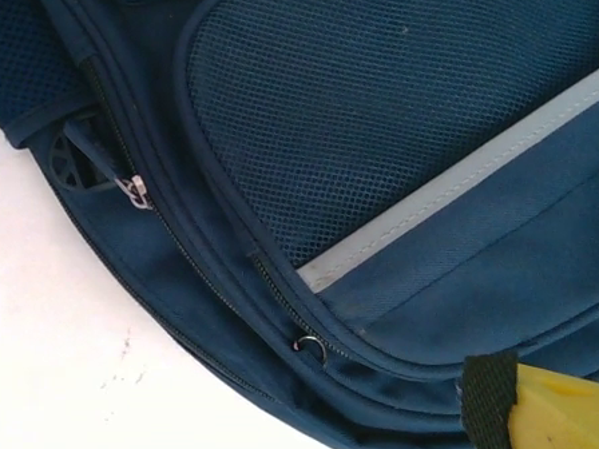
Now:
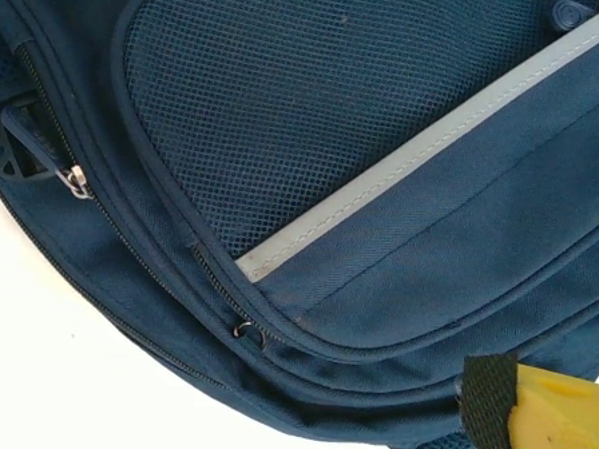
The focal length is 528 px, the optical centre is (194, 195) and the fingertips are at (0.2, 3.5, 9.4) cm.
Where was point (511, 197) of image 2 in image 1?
[588, 210]
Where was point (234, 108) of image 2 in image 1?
[295, 119]
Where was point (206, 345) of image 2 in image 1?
[262, 359]
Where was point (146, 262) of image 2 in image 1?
[204, 273]
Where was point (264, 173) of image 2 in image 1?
[325, 182]
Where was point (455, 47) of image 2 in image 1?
[521, 56]
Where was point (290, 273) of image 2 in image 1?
[354, 284]
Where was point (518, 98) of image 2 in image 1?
[590, 108]
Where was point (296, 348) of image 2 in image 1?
[359, 362]
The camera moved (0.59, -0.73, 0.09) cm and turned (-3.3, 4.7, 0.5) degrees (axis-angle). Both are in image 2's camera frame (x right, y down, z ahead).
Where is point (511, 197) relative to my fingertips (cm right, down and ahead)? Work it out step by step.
Same point in image 1: (588, 210)
Lens distortion: small
With the camera's turn undone = (588, 210) rotated by (3.3, -4.7, -0.5) degrees = (524, 177)
Shift in y = 177 - 197 = -20 px
Pixels from centre = 177 - 195 = -18 px
Depth = (focal length * move down - pixels from centre * move ahead) / shift = (528 * (-0.73) - (-18) * 0.09) / (-20) = (-385.44 - (-1.62)) / (-20) = -383.82 / (-20) = 19.2 cm
Right of the camera = (x - centre x) * depth / focal length = (511 - 194) * 19.2 / 528 = 11.5 cm
Down from the camera = (y - centre y) * depth / focal length = (197 - 195) * 19.2 / 528 = 0.1 cm
From the fingertips = (right, down, depth) - fingertips = (11.5, 0.1, 19.2) - (0.2, 3.5, 9.4) = (11.3, -3.4, 9.8) cm
Between the fingers? no
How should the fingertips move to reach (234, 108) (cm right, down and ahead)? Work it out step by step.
Same point in image 1: (295, 119)
Lens distortion: small
With the camera's turn undone = (295, 119) rotated by (3.3, -4.7, -0.5) degrees = (251, 88)
Shift in y = 88 - 108 = -20 px
Pixels from centre = 88 - 195 = -107 px
Depth = (focal length * move down - pixels from centre * move ahead) / shift = (528 * (-0.73) - (-107) * 0.09) / (-20) = (-385.44 - (-9.63)) / (-20) = -375.81 / (-20) = 18.8 cm
Right of the camera = (x - centre x) * depth / focal length = (234 - 194) * 18.8 / 528 = 1.4 cm
Down from the camera = (y - centre y) * depth / focal length = (108 - 195) * 18.8 / 528 = -3.1 cm
From the fingertips = (right, down, depth) - fingertips = (1.4, -3.1, 18.8) - (0.2, 3.5, 9.4) = (1.2, -6.6, 9.4) cm
Between the fingers? no
